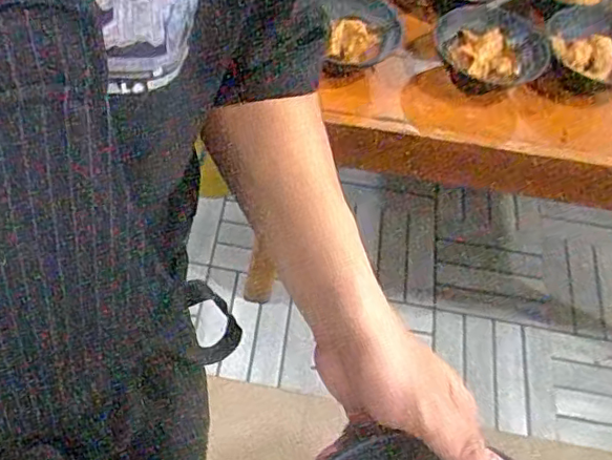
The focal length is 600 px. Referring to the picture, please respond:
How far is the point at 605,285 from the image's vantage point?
198.4 centimetres

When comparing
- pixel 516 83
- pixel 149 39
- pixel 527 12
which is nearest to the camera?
pixel 149 39

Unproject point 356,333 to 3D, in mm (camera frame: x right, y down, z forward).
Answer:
(29, 63, 361)

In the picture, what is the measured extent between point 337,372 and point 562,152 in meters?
0.82

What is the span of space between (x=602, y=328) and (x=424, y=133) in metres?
1.05

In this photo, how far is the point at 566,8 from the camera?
3.935 feet

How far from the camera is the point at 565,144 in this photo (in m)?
1.07

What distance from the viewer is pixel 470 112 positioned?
3.380 feet

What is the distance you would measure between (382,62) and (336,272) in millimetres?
758

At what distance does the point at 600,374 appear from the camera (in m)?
1.73

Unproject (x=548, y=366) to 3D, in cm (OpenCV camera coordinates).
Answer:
(62.4, 36.5, 163.7)

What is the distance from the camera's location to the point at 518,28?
114.1 cm

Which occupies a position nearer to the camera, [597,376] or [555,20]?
[555,20]

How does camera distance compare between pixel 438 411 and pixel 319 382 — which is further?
pixel 319 382

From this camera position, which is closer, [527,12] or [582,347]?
[527,12]

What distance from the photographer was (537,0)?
3.998 ft

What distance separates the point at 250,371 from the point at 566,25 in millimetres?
985

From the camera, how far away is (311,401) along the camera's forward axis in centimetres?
143.3

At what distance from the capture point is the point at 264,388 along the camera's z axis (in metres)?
1.47

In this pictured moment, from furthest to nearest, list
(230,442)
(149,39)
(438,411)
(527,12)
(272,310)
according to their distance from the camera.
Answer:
(272,310)
(230,442)
(527,12)
(438,411)
(149,39)

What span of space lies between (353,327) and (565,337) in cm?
156.7

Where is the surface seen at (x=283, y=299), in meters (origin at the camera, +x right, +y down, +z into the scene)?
(-0.064, 0.192, 1.592)

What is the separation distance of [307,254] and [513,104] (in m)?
0.77
